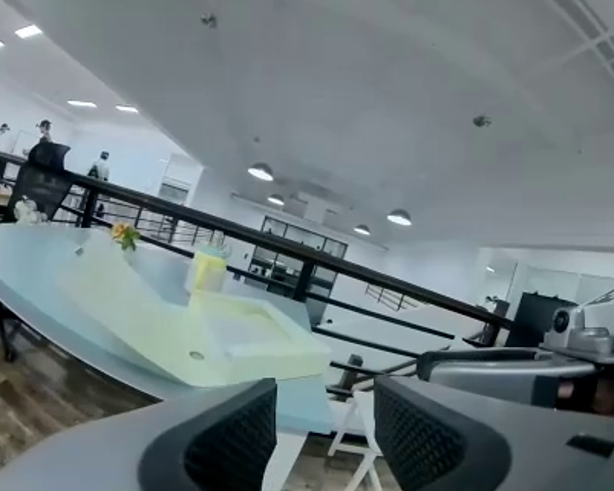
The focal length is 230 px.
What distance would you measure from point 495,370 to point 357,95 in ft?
11.035

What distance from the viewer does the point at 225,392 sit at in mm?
91

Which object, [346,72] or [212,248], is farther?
[346,72]

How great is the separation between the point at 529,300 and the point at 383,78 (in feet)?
8.710

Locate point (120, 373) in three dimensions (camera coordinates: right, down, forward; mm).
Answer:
(-309, 201, 287)

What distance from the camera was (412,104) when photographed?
2.443 metres

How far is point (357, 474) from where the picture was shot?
649 millimetres

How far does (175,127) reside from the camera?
3.375 meters

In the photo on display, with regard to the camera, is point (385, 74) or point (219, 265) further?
point (385, 74)

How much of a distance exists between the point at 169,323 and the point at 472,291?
4597 mm

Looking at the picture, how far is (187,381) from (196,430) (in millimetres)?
320

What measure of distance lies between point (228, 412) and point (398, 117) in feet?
11.274

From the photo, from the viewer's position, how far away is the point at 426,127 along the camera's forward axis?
2672 millimetres

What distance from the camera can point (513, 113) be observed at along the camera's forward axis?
5.916 ft

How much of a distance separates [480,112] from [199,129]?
14.308 feet

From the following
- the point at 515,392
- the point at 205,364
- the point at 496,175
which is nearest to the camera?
the point at 515,392

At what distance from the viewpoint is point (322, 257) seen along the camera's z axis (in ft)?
3.839

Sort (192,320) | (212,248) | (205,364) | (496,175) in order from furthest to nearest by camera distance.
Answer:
(496,175), (212,248), (192,320), (205,364)

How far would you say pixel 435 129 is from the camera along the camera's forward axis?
8.558ft

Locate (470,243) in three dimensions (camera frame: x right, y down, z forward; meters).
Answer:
(3.187, -0.075, 3.885)

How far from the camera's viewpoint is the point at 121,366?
0.948 feet

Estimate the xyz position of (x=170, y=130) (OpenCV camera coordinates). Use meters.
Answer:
(-2.232, -1.898, 3.340)
